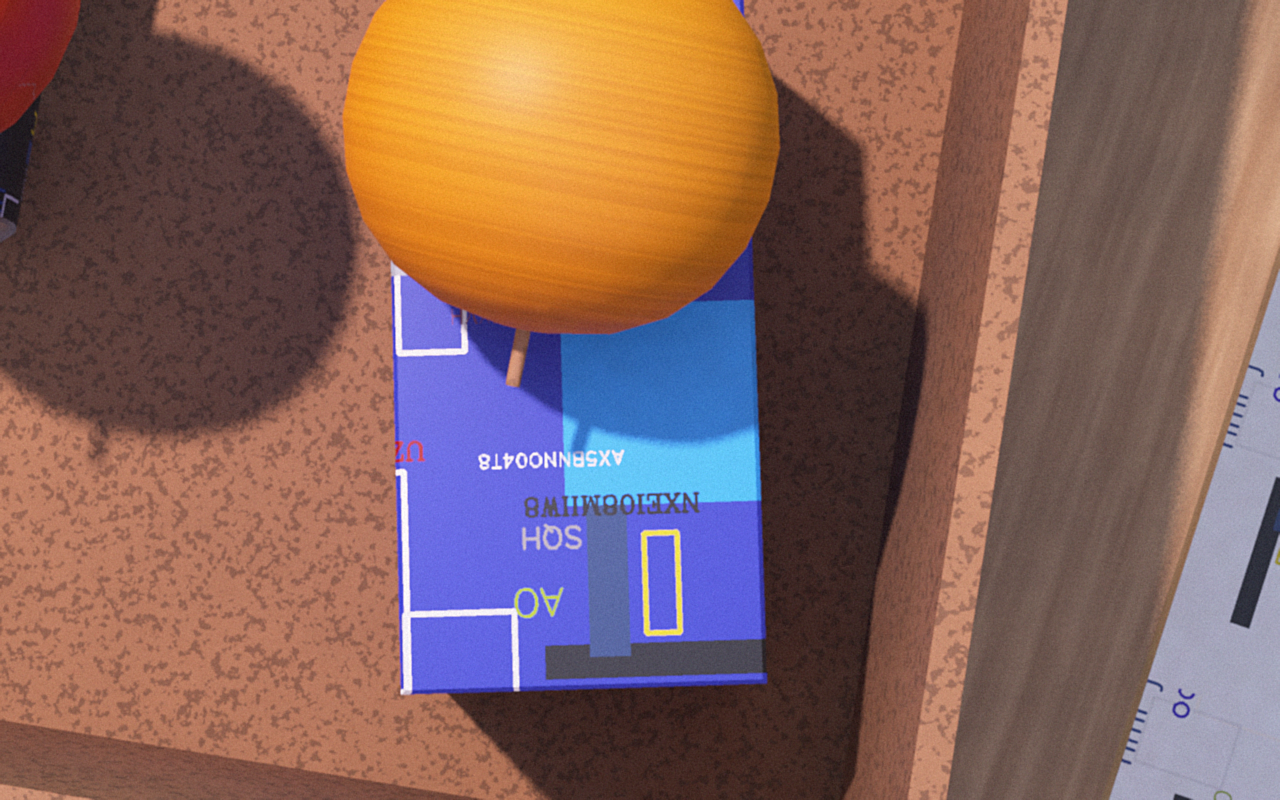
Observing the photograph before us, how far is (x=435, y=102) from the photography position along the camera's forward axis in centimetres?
38.9

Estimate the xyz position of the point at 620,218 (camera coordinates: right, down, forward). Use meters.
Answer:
(-0.003, -0.028, 0.389)

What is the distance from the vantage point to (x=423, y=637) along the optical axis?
44.9 cm

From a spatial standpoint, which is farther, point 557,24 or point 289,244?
point 289,244

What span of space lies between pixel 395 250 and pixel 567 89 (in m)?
0.04

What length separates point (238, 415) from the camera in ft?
1.74

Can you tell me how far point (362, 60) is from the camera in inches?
15.96

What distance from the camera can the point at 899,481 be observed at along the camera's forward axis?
509mm

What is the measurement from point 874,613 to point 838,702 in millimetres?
23

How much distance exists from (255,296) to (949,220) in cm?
14.8

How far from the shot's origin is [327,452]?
0.53 m

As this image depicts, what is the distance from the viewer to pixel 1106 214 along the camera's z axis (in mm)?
538

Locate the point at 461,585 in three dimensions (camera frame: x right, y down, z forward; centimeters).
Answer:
(-3.2, 3.3, 45.0)

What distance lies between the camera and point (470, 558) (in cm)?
45.0

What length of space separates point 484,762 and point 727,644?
0.10 metres

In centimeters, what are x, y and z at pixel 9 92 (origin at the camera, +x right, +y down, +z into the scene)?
(-10.6, -5.2, 42.4)

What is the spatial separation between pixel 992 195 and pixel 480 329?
0.311 feet

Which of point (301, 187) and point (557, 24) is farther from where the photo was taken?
point (301, 187)

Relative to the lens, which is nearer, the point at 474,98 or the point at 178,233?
the point at 474,98

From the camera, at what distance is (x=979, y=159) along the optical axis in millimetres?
458

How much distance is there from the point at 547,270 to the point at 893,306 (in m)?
0.16
